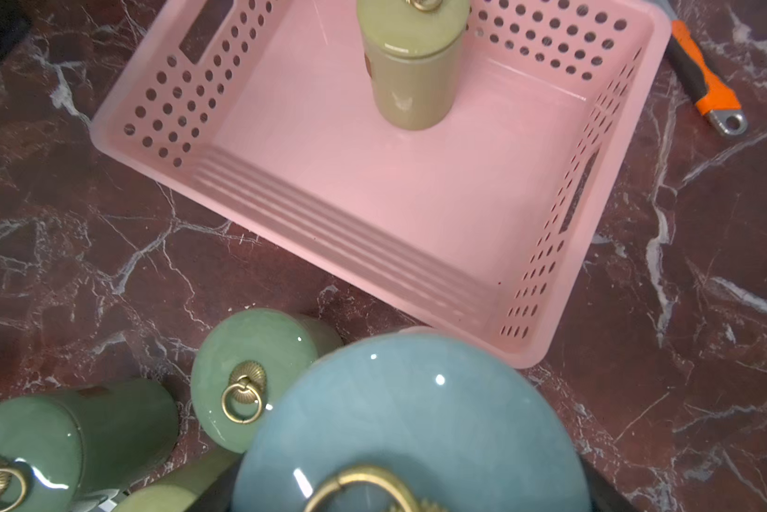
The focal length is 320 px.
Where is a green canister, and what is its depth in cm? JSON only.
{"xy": [411, 30], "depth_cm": 21.3}
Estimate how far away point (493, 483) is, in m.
0.063
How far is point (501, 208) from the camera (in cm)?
28.6
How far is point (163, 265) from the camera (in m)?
0.292
